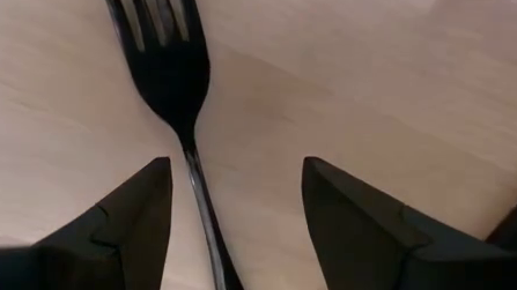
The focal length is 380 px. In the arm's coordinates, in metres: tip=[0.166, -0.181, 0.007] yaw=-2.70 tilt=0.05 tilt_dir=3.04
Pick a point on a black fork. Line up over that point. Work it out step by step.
Black fork: pixel (163, 57)
Spot straight below the gripper: (232, 152)
Error right in the image ≈ -0.021 m
Error up in the image ≈ 0.034 m
Image right, in the arm's axes = (cos(yaw), sin(yaw)) = (cos(-2.70), sin(-2.70)) = (-0.904, -0.427)
Image up, in the arm's axes = (-sin(yaw), cos(yaw)) = (0.427, -0.904)
Move = error right · image right + error up · image up = -0.021 · (-0.904, -0.427) + 0.034 · (0.427, -0.904) = (0.034, -0.022) m
New position = tip + move = (0.166, -0.181) + (0.034, -0.022) = (0.200, -0.203) m
Distance to move = √(0.034² + (-0.022)²) = 0.040 m
Lined up before the move (within 0.02 m)? 0.040 ≥ 0.02, so no
